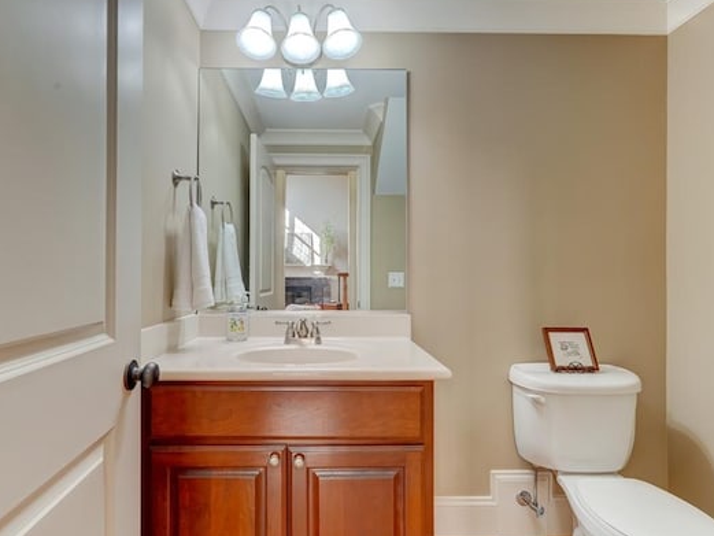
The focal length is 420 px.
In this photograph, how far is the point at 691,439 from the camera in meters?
1.75

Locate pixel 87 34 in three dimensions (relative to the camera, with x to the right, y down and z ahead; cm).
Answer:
(-42, -36, 62)

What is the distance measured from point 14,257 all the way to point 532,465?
192 cm

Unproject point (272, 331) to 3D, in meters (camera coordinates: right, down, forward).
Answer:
(-0.36, 0.26, 1.73)

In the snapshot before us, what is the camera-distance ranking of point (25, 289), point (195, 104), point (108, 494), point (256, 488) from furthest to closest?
point (195, 104) → point (256, 488) → point (108, 494) → point (25, 289)

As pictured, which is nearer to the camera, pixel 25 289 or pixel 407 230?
pixel 25 289

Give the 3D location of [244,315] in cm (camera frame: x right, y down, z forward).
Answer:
(-45, 19, 164)

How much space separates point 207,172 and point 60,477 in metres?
1.38

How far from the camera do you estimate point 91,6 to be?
0.64 metres

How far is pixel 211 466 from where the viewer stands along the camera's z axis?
3.67 feet

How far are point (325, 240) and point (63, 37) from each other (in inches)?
51.6

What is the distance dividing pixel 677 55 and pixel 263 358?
2079 mm

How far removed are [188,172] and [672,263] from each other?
202cm

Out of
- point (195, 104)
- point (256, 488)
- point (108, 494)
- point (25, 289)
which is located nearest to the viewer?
point (25, 289)

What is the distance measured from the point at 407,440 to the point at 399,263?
81cm

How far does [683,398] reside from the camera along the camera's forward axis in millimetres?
1786

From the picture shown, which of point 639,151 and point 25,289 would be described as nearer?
point 25,289

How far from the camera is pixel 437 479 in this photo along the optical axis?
5.76ft

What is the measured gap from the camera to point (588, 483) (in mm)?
1467

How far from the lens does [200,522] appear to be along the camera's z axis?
110cm

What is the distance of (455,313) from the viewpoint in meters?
1.80

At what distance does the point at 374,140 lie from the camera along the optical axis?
1.83m

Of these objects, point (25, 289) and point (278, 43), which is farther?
point (278, 43)
